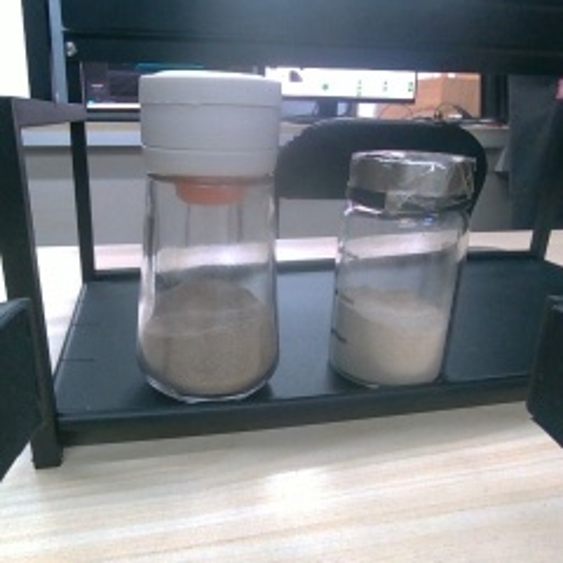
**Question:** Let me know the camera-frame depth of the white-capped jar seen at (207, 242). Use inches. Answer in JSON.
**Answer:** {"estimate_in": 9.3}

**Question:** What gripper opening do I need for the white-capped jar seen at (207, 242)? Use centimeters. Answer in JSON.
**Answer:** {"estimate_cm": 6.5}

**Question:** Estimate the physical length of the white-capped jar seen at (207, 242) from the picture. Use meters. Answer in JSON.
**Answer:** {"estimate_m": 0.155}

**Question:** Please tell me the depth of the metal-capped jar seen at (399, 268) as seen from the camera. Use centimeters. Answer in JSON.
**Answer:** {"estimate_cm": 27.0}

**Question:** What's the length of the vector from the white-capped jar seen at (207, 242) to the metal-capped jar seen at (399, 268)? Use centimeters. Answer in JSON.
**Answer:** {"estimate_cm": 10.6}

